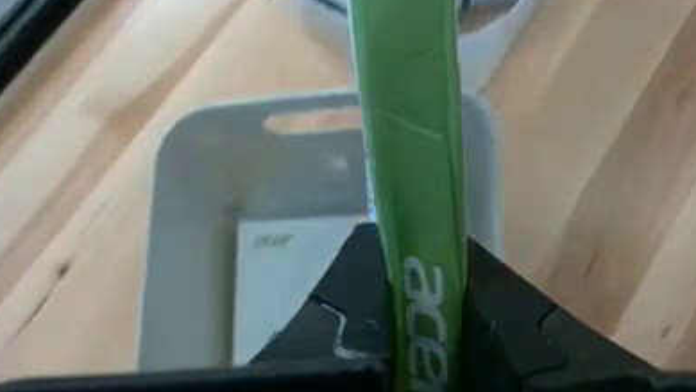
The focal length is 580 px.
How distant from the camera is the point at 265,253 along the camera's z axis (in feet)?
1.006

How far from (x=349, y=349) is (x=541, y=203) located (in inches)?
9.70

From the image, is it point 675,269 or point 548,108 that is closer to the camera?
point 675,269

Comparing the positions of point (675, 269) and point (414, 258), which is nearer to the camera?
point (414, 258)

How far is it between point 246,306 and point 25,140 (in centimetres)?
17.8

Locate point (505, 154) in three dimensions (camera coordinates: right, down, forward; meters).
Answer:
(0.083, -0.022, 0.300)

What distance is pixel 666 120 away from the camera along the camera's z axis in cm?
28.9

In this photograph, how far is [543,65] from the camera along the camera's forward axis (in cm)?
30.9

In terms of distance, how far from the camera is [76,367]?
1.029 feet

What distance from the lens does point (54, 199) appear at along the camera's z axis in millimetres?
344

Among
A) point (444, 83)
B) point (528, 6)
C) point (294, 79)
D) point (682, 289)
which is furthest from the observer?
point (294, 79)

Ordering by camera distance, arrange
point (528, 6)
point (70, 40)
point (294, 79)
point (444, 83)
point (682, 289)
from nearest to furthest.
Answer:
point (444, 83), point (682, 289), point (528, 6), point (294, 79), point (70, 40)

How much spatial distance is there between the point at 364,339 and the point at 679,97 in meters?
0.290

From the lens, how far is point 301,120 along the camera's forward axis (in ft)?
0.871

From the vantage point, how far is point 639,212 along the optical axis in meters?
0.280

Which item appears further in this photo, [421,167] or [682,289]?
[682,289]

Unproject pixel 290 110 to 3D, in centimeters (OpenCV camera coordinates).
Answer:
(-2.4, -3.7, 24.5)

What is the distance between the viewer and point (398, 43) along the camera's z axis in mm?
72

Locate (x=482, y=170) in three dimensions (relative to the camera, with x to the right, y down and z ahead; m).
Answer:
(0.056, -0.011, 0.238)

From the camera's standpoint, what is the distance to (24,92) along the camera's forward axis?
14.43 inches

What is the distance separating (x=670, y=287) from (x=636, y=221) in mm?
34

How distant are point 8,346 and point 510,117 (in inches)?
11.68
